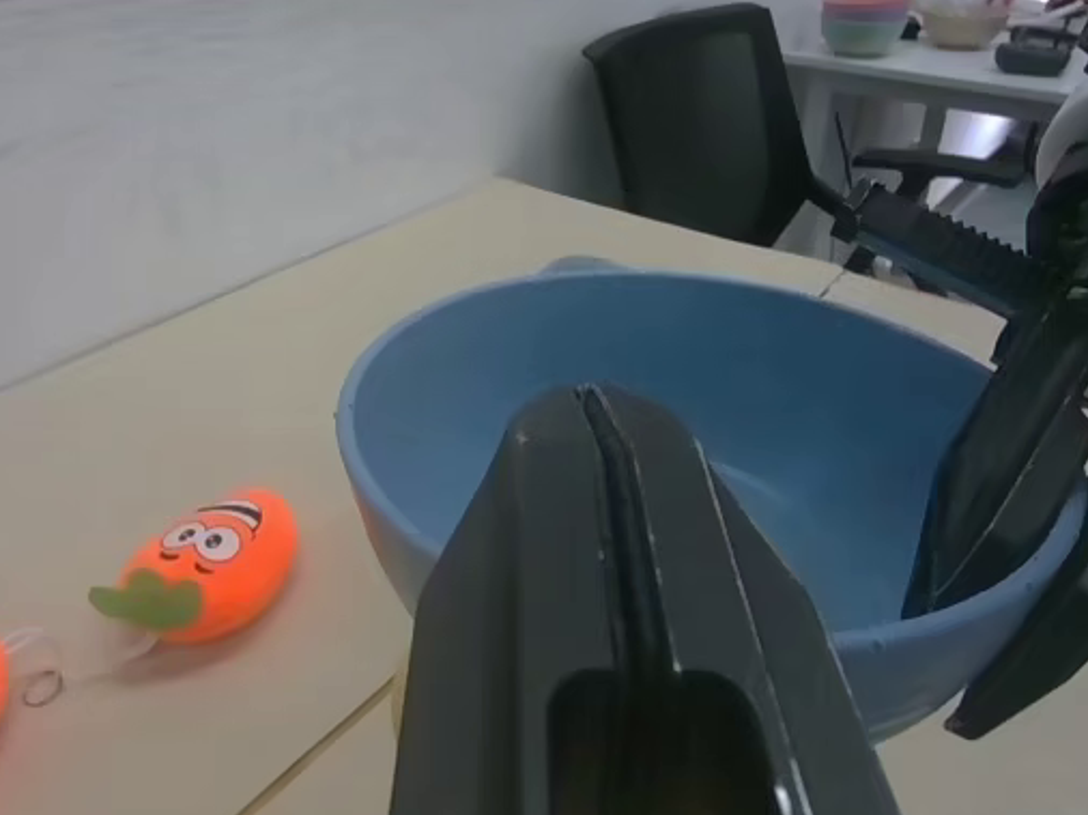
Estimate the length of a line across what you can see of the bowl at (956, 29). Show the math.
True span ≈ 9.7 cm
Opposite edges: (923, 29), (1003, 29)
Apparent span = 1003 - 923 = 80 px
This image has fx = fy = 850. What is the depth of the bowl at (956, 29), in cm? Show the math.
Distance = focal length · true span / apparent span = 850 · 9.7 / 80 = 103.1 cm
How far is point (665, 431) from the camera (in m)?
0.08
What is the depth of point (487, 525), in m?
0.07
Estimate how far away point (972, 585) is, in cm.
13.3
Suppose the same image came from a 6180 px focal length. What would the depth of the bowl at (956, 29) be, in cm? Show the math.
Distance = focal length · true span / apparent span = 6180 · 9.7 / 80 = 749.3 cm
